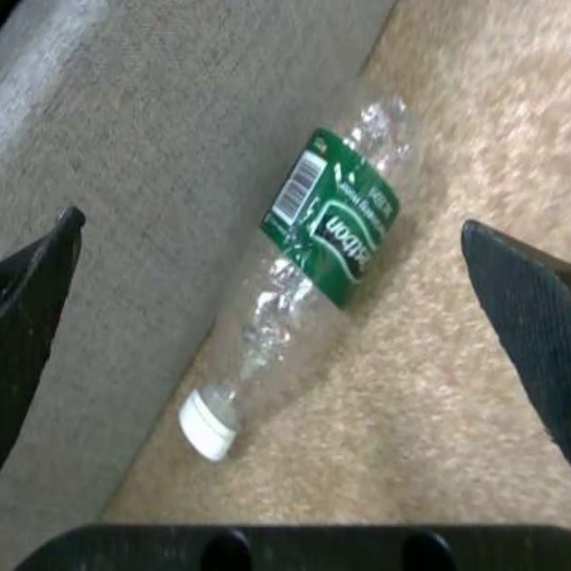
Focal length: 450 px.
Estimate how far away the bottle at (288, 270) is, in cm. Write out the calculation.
Real size ≈ 5.8 cm
Endpoints: (246, 249), (348, 300)
Apparent size = √((348 - 246)² + (300 - 249)²) = 114 px
Depth = focal length × real size / apparent size = 450 × 5.8 / 114 = 22.9 cm
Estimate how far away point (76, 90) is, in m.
0.183
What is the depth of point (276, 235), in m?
0.236
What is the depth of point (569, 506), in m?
0.187
